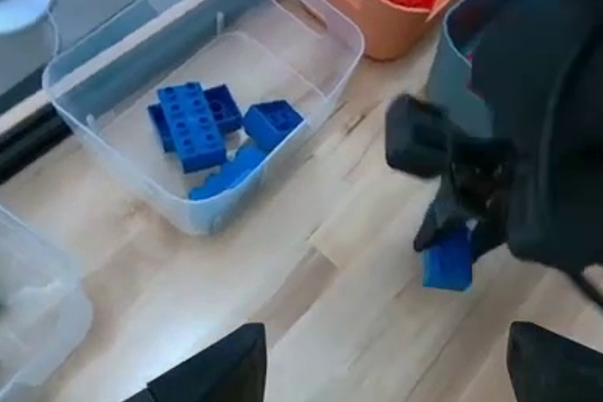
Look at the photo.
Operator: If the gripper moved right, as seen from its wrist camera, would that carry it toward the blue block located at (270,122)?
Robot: no
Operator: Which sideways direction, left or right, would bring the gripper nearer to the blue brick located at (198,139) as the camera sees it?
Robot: left
